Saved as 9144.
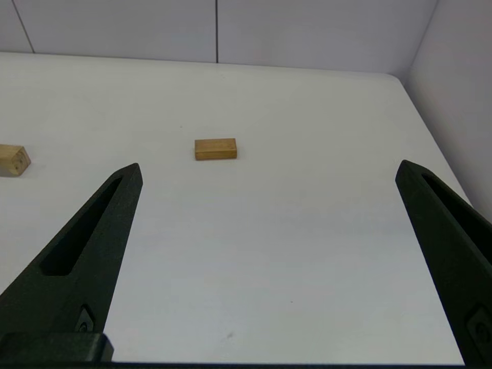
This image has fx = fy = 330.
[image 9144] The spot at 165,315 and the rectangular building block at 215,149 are 9.0 in apart.
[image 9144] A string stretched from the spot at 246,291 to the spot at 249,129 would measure 10.5 in.
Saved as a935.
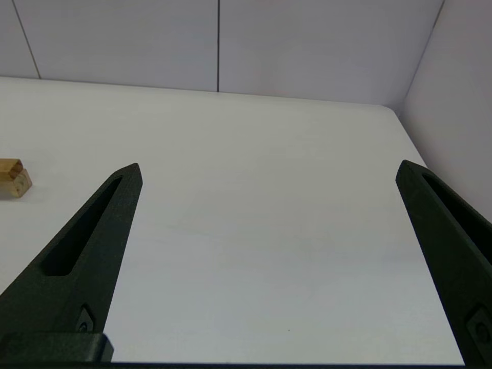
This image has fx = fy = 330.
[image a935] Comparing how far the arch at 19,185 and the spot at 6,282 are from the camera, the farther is the arch at 19,185.
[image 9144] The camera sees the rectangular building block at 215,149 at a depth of 17.7 in.
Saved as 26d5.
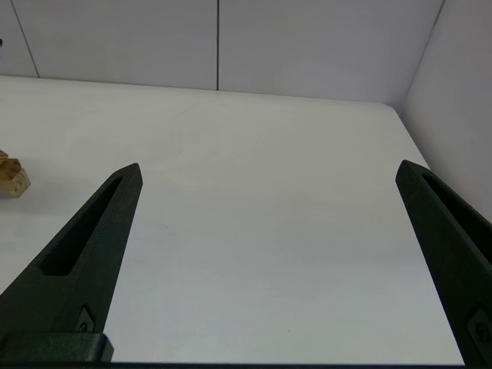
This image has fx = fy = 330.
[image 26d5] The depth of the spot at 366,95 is 26.3 in.
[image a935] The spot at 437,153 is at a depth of 21.7 in.
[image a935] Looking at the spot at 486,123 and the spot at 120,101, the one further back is the spot at 120,101.
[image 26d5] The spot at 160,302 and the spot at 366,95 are 22.0 in apart.
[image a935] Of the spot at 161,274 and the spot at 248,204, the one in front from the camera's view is the spot at 161,274.
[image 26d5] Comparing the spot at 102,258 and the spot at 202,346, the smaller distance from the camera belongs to the spot at 102,258.
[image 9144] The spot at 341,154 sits 18.5 in from the camera.
